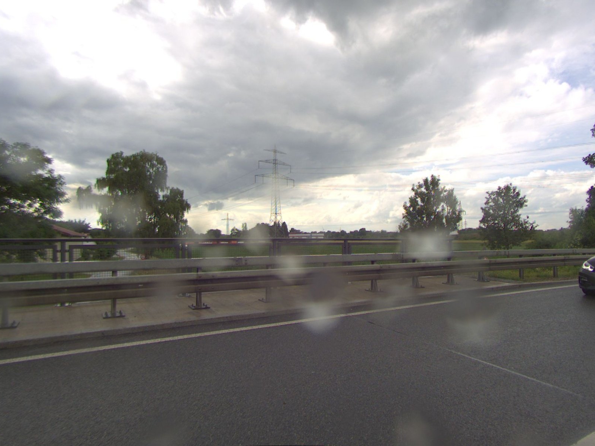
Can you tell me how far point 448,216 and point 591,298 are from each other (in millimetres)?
31036

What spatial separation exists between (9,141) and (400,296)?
919 inches

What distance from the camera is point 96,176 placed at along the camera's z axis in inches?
1654

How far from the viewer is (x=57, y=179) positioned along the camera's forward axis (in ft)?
71.1

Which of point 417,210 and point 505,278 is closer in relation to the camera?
point 505,278

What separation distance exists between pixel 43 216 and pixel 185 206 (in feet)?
86.6

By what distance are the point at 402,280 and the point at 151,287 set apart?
6472 mm

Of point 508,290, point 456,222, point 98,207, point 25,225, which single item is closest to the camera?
point 508,290

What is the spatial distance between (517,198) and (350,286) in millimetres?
44938

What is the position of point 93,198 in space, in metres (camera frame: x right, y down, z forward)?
(-24.30, -2.78, 43.14)

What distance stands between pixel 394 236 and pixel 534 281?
419 cm

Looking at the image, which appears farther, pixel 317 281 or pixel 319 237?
pixel 319 237

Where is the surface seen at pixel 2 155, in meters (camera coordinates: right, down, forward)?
(-14.86, -3.27, 18.20)

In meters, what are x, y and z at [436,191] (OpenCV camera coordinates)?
(14.51, -3.12, 38.55)

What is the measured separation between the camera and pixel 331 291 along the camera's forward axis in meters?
7.57

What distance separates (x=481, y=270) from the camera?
1181 cm

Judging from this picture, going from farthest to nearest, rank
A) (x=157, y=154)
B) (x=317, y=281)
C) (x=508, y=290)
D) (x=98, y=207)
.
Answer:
(x=157, y=154), (x=98, y=207), (x=508, y=290), (x=317, y=281)

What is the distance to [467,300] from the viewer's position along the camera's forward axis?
24.4 feet

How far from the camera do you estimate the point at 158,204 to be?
4612cm

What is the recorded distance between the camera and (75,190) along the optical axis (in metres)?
44.3

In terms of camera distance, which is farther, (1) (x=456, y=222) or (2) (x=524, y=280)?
(1) (x=456, y=222)

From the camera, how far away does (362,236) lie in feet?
31.2

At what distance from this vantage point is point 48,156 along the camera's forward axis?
21510 millimetres
